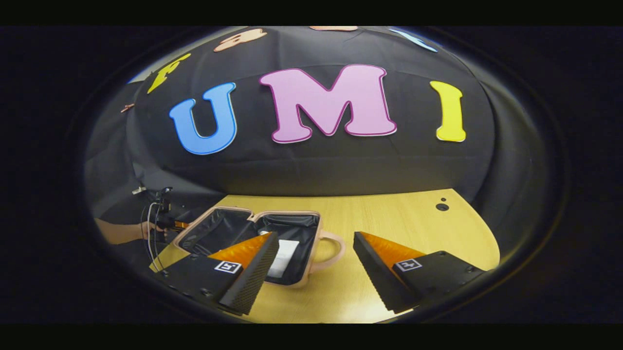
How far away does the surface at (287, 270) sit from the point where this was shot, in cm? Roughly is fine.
30 cm

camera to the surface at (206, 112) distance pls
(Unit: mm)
344 mm

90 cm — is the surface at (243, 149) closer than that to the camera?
Yes

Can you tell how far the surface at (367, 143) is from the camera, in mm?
416 mm

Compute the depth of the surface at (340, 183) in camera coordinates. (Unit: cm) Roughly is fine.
54 cm

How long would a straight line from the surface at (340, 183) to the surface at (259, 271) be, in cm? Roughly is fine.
49 cm

